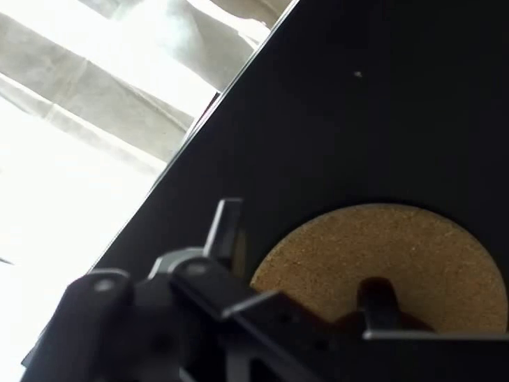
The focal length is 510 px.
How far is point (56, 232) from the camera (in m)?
1.189
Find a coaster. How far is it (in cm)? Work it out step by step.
Position in the image: (410, 245)
Endpoints: (258, 267), (498, 268)
Size in the image = √((498 − 258)² + (268 − 267)²) = 240 px
Actual size ≈ 15.8 cm
Distance from the camera = focal length × actual size / size in the image = 510 × 15.8 / 240 = 33.6 cm
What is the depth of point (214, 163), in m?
0.323
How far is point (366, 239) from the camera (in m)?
0.328
